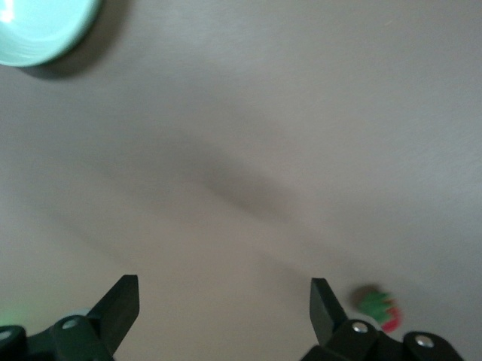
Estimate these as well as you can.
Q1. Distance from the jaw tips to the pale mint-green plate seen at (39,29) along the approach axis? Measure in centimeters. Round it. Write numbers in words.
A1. Thirteen centimetres.

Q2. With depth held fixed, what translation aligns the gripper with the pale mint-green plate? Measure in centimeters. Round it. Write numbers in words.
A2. Left: eighteen centimetres; up: twenty centimetres.

